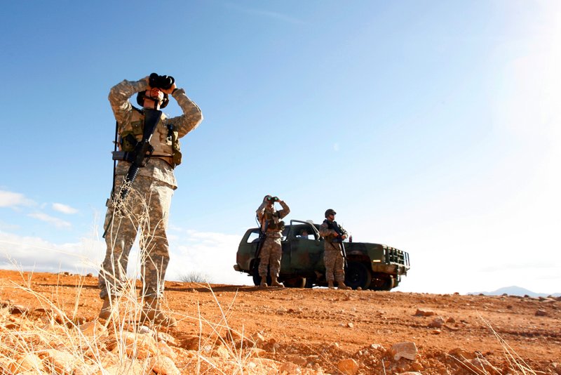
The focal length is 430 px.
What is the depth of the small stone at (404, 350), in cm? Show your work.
Endpoints: (390, 351), (417, 351)
True size ≈ 18.8 cm
Apparent size = 417 - 390 = 27 px
Depth = focal length * true size / apparent size = 430 * 18.8 / 27 = 299.4 cm
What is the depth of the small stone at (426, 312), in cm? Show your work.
Endpoints: (415, 312), (435, 313)
True size ≈ 26.9 cm
Apparent size = sqrt((435 - 415)^2 + (313 - 312)^2) = 20 px
Depth = focal length * true size / apparent size = 430 * 26.9 / 20 = 578.4 cm
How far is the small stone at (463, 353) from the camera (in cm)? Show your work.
Endpoints: (449, 350), (473, 358)
True size ≈ 17.6 cm
Apparent size = sqrt((473 - 449)^2 + (358 - 350)^2) = 25 px
Depth = focal length * true size / apparent size = 430 * 17.6 / 25 = 302.7 cm
